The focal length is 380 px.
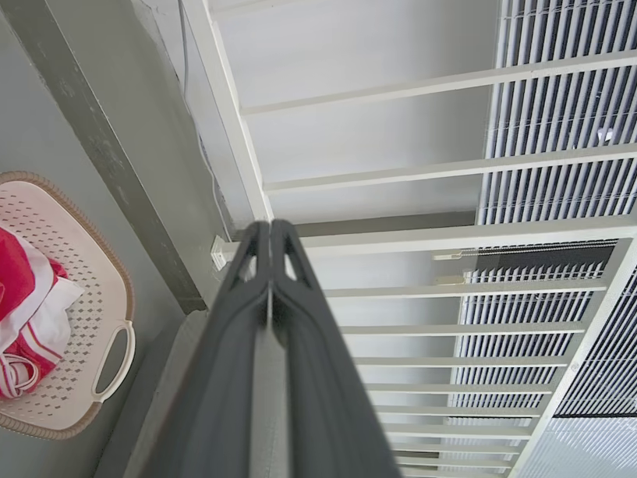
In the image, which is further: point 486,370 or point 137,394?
point 486,370

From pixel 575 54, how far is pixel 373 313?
2.866ft

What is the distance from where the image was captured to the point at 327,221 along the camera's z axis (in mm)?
1269

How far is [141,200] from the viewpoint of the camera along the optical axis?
0.706 meters

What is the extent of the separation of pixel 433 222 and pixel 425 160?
22.0cm

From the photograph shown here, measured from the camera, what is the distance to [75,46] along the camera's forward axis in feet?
1.685

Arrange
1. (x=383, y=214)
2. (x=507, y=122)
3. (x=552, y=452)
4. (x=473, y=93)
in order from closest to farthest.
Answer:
(x=507, y=122) → (x=473, y=93) → (x=383, y=214) → (x=552, y=452)

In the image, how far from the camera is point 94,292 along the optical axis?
52.9 centimetres

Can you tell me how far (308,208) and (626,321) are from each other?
3.395 feet

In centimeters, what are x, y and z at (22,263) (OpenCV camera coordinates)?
(-35.1, 3.2, 40.4)

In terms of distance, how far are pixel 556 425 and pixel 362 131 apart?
4.662ft

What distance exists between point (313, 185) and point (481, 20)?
20.25 inches

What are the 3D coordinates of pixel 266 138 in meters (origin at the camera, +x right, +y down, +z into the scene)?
(-0.146, -0.285, 1.056)

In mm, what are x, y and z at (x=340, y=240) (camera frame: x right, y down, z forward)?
(54, 3, 998)

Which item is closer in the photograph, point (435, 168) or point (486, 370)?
point (435, 168)

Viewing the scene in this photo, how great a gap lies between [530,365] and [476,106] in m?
0.824

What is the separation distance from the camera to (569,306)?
1227 millimetres

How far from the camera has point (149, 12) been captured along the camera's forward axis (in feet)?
2.545

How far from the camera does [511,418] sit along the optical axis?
1506mm

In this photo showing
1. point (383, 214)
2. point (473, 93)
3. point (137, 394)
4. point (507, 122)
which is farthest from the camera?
point (383, 214)

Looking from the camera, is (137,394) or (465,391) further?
(465,391)

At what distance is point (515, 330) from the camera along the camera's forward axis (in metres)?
1.210

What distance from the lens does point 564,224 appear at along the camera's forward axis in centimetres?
95.0
